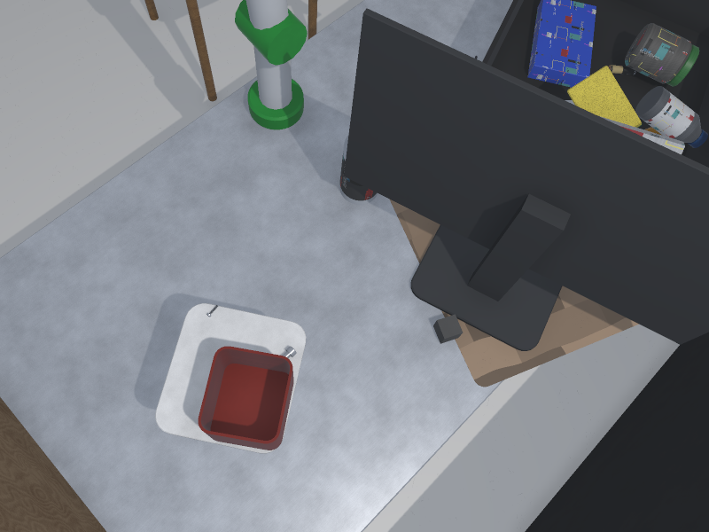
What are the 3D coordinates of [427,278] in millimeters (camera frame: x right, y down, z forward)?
(116, 20, 1000)

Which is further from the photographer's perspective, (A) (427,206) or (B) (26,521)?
(A) (427,206)

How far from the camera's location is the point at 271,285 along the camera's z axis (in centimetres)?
98.7

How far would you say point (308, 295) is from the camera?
3.233ft

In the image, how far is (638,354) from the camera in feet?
5.890

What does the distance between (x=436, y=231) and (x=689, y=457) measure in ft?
2.103

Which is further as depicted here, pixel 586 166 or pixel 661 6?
pixel 661 6

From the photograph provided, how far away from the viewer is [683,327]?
848 mm

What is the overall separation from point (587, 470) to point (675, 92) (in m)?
0.933

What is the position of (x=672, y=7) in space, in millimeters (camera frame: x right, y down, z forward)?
(618, -502, 1221)

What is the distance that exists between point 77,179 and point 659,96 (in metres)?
1.567

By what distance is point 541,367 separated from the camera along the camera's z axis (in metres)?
1.759

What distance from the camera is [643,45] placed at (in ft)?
3.644

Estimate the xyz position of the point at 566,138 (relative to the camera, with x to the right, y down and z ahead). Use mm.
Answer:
(220, -132, 650)

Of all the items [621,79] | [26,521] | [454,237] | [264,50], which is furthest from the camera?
[621,79]

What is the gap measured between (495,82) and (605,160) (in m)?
0.140

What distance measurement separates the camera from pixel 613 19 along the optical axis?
1.237 meters

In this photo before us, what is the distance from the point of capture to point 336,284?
996mm

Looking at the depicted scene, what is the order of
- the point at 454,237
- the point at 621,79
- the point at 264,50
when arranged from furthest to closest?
the point at 621,79 → the point at 454,237 → the point at 264,50

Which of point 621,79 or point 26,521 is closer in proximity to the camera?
point 26,521

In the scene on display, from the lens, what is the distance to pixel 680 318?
833 mm

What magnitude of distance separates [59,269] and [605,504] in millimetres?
1143

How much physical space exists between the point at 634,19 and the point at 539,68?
272 mm
